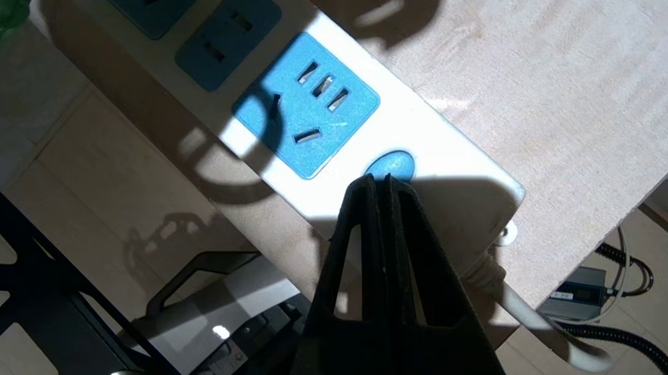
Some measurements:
depth of the long white rectangular power strip near x=445, y=158: 139 mm
more distant: point x=257, y=193 or point x=182, y=204: Point x=182, y=204
depth at point x=173, y=227: 1007 mm
point x=641, y=309/point x=127, y=361 farther from lens: Point x=641, y=309
depth to point x=355, y=55: 143 mm
point x=262, y=283 depth estimate: 744 mm
